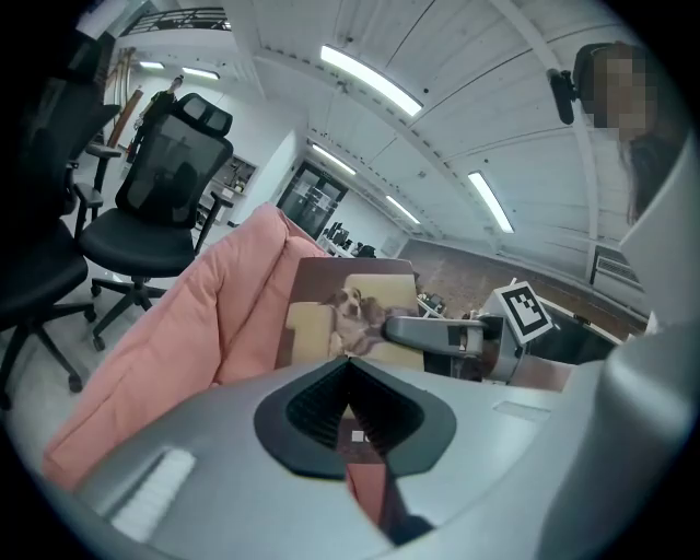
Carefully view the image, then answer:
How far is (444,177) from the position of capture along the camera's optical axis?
223.1cm

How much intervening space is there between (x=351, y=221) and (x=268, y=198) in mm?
2445

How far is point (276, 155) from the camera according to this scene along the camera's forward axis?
2.74m

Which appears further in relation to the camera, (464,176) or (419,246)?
(419,246)

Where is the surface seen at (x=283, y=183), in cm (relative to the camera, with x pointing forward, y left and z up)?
(434.3, 194.6, 286.6)

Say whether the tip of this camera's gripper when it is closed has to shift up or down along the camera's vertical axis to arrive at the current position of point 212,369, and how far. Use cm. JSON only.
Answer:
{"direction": "down", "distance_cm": 14.3}

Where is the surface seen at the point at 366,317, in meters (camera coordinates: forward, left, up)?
(0.179, -0.020, -0.043)

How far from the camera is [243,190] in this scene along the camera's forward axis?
2.65 meters

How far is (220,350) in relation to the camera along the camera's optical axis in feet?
1.06

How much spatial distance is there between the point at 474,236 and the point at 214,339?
493.7 cm

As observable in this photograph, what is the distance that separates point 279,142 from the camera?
2.54 m

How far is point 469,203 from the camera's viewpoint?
2.45 m

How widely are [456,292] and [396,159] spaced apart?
10.772 feet

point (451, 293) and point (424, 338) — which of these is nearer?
point (424, 338)

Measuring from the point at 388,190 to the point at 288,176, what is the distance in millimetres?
3015

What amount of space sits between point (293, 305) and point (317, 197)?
5295 mm

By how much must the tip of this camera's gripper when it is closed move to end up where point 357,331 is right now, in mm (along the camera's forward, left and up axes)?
(61, -1, -4)

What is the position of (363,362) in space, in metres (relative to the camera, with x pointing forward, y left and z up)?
(0.098, -0.009, -0.054)

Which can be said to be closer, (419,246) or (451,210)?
(451,210)

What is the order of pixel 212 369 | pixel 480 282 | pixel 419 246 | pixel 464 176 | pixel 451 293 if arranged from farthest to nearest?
pixel 419 246, pixel 451 293, pixel 480 282, pixel 464 176, pixel 212 369

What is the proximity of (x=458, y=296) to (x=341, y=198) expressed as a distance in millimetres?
4188

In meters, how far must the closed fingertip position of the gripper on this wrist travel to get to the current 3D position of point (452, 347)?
0.10

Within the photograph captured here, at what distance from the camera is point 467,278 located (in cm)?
347.4

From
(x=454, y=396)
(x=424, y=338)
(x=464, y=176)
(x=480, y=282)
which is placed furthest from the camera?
(x=480, y=282)

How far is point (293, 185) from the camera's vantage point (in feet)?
14.90

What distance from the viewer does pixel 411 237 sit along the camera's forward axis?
5.36 metres

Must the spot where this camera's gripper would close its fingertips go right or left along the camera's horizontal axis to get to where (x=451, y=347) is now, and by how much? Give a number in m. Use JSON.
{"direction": "right", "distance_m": 0.096}
